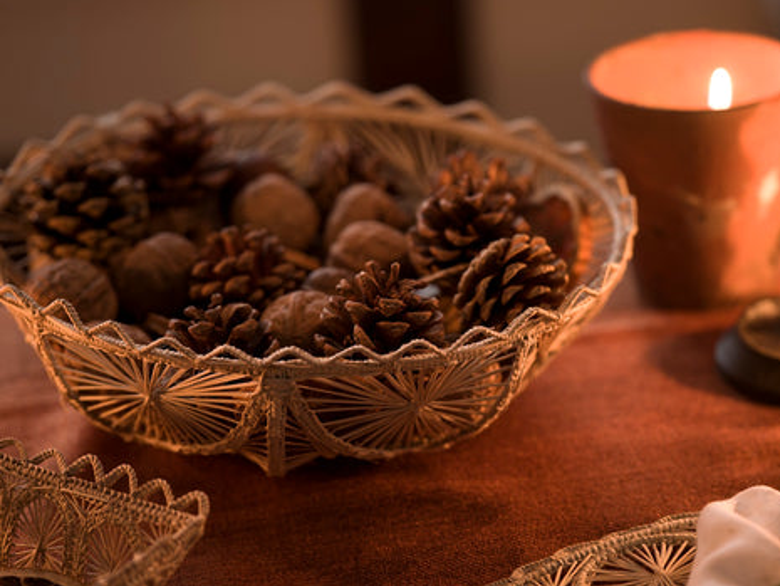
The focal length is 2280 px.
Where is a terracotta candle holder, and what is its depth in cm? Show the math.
Pixel: (702, 158)
Edge pixels: (688, 31), (718, 303)
Size in pixels = √((718 − 688)² + (303 − 31)²) = 274 px
True size ≈ 11.8 cm
Depth = focal length × true size ÷ size in pixels = 2280 × 11.8 ÷ 274 = 98.2 cm
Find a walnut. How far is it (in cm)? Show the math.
Pixel: (74, 287)
Edge pixels: (31, 272), (118, 303)
Size in pixels = √((118 − 31)² + (303 − 272)²) = 92 px
True size ≈ 3.6 cm
Depth = focal length × true size ÷ size in pixels = 2280 × 3.6 ÷ 92 = 89.2 cm
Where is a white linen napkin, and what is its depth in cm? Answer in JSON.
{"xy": [752, 570], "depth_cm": 75.8}
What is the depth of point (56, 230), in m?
0.932
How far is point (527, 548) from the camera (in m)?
0.843
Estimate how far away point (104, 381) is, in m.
0.868
